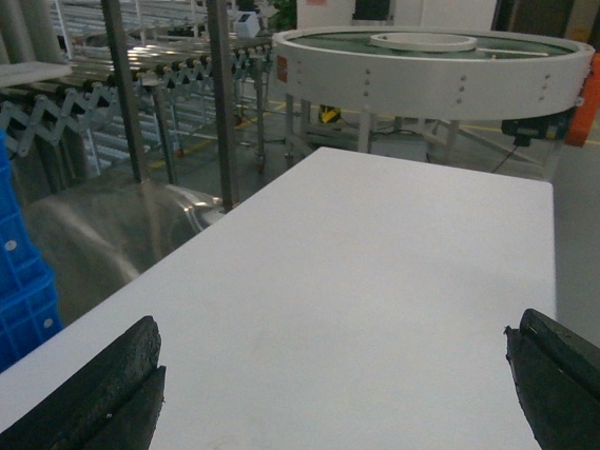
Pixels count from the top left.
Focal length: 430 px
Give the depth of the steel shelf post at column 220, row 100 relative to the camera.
1155 mm
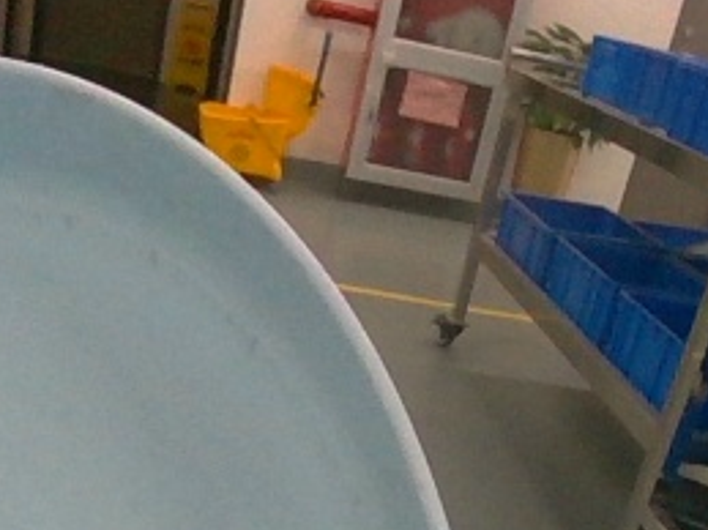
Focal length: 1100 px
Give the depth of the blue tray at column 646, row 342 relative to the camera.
2369 mm
